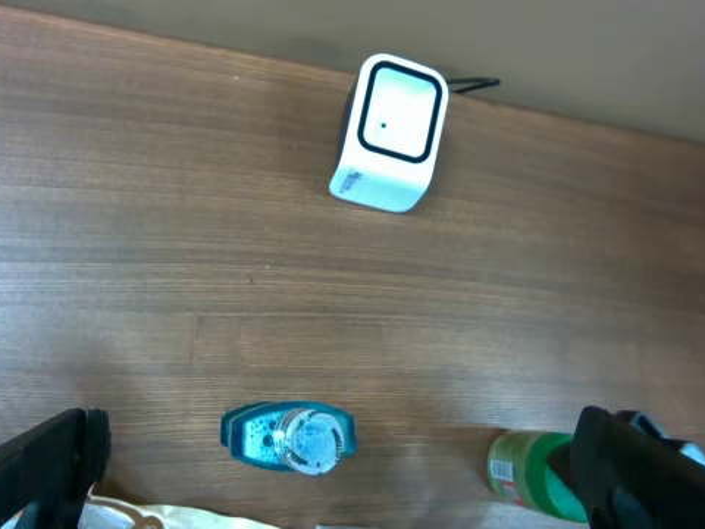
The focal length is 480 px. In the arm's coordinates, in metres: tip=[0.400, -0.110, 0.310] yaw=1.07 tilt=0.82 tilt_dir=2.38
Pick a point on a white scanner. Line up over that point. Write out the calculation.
White scanner: at (395, 109)
Where the gripper would land: (225, 428)
Offset right in the picture ≈ 0.125 m
Offset up in the picture ≈ 0.280 m
Picture right, in the arm's axes = (cos(yaw), sin(yaw)) = (cos(1.07), sin(1.07)) = (0.480, 0.877)
Picture up, in the arm's axes = (-sin(yaw), cos(yaw)) = (-0.877, 0.480)
Move = offset right × picture right + offset up × picture up = 0.125 × (0.480, 0.877) + 0.280 × (-0.877, 0.480) = (-0.186, 0.244) m
New position = tip + move = (0.400, -0.110) + (-0.186, 0.244) = (0.214, 0.134) m
Distance to move = √((-0.186)² + 0.244²) = 0.307 m
Lined up before the move (within 0.02 m)? 0.307 ≥ 0.02, so no
